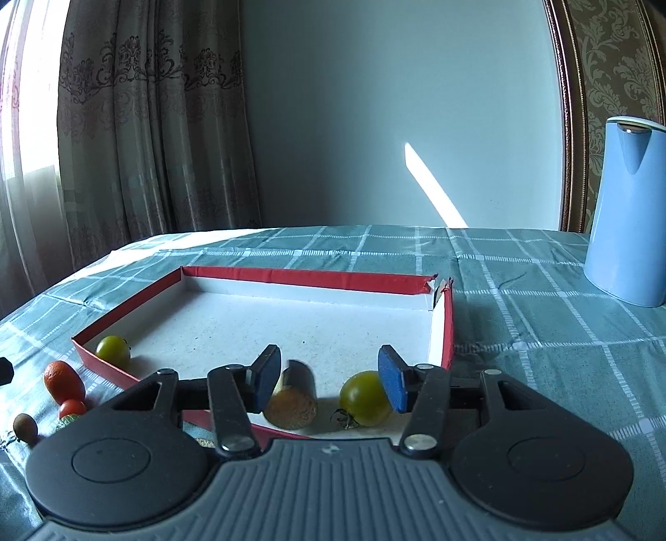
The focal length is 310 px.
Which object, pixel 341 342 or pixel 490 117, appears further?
pixel 490 117

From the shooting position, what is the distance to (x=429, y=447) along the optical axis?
0.054 meters

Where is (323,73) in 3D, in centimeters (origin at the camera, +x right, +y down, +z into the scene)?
(-2.2, -77.7, 100.8)

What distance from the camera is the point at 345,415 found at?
0.173 metres

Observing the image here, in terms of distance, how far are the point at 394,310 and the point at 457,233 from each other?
0.986 ft

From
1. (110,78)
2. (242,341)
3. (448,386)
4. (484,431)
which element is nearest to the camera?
(484,431)

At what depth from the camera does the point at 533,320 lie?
0.255 metres

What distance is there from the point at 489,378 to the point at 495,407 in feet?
0.056

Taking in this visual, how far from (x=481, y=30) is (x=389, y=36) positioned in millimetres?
328

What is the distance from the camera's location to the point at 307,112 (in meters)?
1.099

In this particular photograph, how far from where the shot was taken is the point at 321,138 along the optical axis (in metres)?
1.119

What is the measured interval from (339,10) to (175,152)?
0.825 m

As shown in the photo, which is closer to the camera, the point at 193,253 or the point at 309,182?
the point at 193,253

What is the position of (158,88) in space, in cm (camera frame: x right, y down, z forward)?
(-60.7, -67.1, 83.3)

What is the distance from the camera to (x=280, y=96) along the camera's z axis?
1122 mm

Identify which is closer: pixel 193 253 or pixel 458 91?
pixel 193 253

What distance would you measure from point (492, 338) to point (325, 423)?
0.531 feet

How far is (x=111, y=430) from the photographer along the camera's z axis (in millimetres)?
51

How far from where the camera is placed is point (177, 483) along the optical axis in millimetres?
41

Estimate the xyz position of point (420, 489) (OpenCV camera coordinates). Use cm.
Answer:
(1.6, 3.7, 4.3)

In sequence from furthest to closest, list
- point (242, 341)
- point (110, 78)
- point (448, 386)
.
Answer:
point (110, 78), point (242, 341), point (448, 386)

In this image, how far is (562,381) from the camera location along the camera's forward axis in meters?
0.178

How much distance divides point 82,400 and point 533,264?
0.546m
